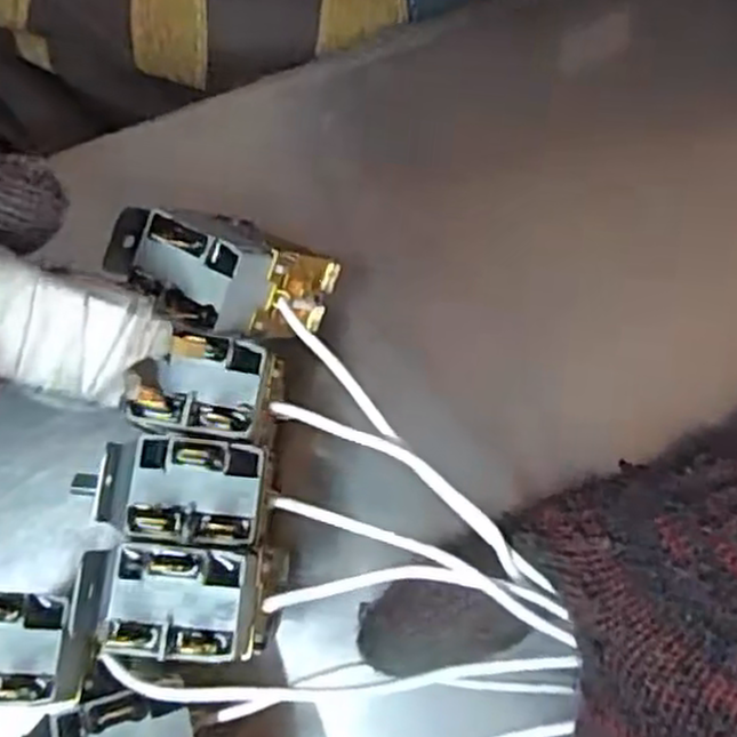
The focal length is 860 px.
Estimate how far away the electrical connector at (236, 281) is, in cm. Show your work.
Endpoints: (112, 233), (324, 318)
True span ≈ 5.6 cm
Span in pixels = √((324 − 112)² + (318 − 233)²) = 228 px
Distance = focal length × true span ÷ span in pixels = 860 × 5.6 ÷ 228 = 21.1 cm
